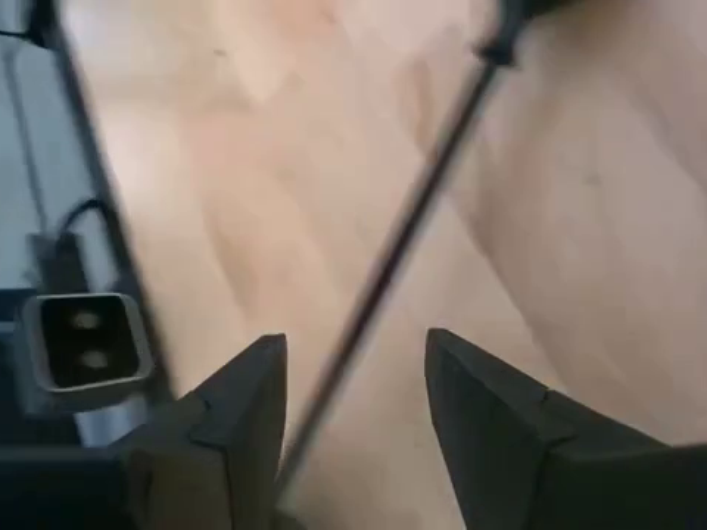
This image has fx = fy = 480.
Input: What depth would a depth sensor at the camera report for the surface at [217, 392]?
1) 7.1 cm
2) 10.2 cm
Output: 1) 7.1 cm
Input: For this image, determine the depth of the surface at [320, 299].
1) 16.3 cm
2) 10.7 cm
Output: 1) 16.3 cm
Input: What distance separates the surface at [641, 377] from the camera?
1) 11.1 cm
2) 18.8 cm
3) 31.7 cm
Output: 1) 11.1 cm
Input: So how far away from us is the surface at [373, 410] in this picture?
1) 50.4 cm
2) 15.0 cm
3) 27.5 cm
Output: 2) 15.0 cm
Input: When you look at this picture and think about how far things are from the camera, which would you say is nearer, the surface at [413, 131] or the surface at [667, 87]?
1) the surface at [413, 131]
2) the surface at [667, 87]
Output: 2) the surface at [667, 87]
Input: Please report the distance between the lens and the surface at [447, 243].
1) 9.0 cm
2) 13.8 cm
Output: 2) 13.8 cm
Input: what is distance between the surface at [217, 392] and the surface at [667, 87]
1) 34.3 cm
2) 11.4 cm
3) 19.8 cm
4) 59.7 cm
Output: 2) 11.4 cm
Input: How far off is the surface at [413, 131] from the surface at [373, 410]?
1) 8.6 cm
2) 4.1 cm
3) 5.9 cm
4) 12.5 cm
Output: 1) 8.6 cm
